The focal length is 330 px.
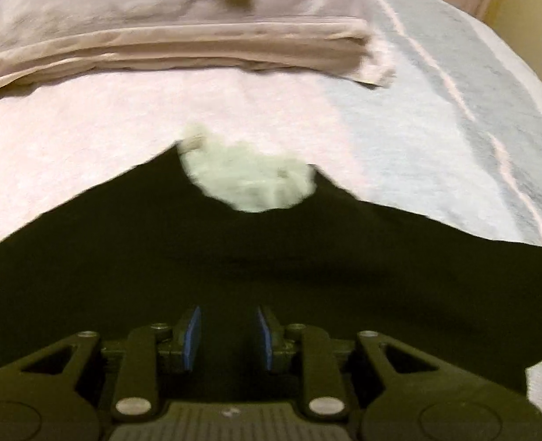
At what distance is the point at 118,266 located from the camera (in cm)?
20.4

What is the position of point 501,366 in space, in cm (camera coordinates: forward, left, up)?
(21.2, -20.3, -11.8)

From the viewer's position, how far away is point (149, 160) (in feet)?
0.822

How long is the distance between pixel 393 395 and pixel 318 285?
16.0cm

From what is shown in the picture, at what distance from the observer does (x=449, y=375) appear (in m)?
0.068

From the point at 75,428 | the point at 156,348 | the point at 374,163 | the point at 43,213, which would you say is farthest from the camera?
the point at 374,163

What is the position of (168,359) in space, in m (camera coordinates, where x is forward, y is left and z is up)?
(0.090, 0.030, -0.042)

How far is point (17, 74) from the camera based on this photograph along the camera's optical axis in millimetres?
271

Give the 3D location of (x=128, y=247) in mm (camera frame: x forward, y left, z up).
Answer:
(212, 98, -18)

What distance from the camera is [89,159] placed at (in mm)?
259

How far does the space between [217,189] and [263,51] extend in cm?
20.6

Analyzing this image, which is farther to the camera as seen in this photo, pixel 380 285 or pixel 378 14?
pixel 378 14

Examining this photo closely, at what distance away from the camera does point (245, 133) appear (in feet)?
0.998

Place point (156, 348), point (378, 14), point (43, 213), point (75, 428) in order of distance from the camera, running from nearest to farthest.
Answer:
point (75, 428)
point (156, 348)
point (43, 213)
point (378, 14)

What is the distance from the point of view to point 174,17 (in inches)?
11.75

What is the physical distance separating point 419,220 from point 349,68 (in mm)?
226

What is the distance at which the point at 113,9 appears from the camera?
10.70 inches

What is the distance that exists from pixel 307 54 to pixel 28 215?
1.126 feet

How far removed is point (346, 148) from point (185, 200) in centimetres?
17.0

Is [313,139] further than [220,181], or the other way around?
[313,139]

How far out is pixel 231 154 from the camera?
0.265 m

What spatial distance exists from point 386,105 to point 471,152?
5.13 inches

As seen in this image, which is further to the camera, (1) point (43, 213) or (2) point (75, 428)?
(1) point (43, 213)
